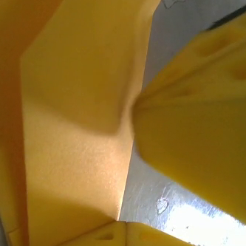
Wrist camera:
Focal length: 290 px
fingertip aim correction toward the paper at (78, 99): Left by 0.011m, up by 0.049m.
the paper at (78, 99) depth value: 0.068m.
